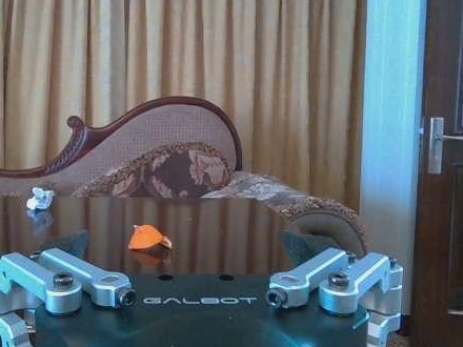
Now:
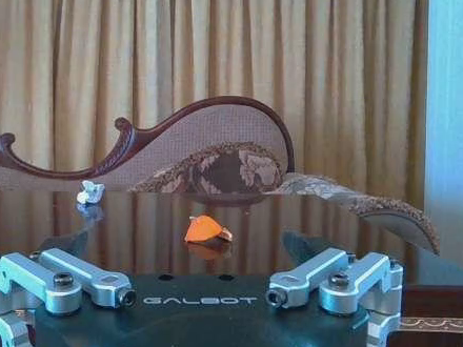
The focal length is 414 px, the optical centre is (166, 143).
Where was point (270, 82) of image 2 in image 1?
[221, 83]
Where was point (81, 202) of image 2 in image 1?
[31, 208]
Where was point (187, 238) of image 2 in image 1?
[131, 246]
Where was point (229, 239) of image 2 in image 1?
[170, 246]
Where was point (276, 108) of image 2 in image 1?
[225, 109]
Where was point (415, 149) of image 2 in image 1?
[353, 149]
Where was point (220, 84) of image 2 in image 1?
[173, 84]
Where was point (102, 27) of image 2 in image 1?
[55, 23]
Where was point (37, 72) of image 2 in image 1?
out of view
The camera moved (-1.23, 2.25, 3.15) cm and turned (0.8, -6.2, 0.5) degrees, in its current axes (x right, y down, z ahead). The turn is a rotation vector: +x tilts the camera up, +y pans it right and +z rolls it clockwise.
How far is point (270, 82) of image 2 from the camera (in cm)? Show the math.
In image 1: (221, 83)
Lens distortion: small
Corrected for the turn = (221, 83) rotated by (-0.8, 6.2, -0.5) degrees = (267, 87)
Parallax in y = 87 − 82 = 5 px, too small to triangulate
Depth ≈ 249.9 cm
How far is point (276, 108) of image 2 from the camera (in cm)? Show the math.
In image 1: (225, 109)
Lens distortion: small
Corrected for the turn = (225, 109) rotated by (-0.8, 6.2, -0.5) degrees = (271, 113)
Parallax in x = 271 − 276 = -5 px, too small to triangulate
Depth ≈ 250.8 cm
